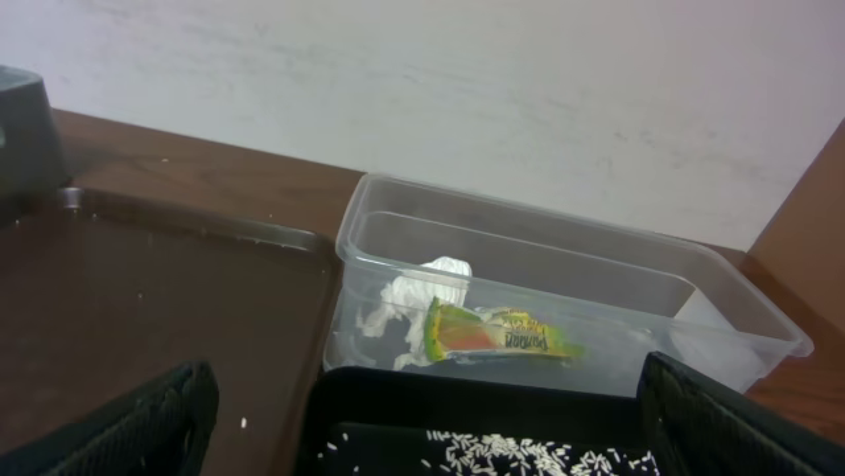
L/R of the brown serving tray at (148, 286) w.r.t. gripper = left
gripper advance needed to reach the brown serving tray at (148, 286) (centimetres) = 21.2
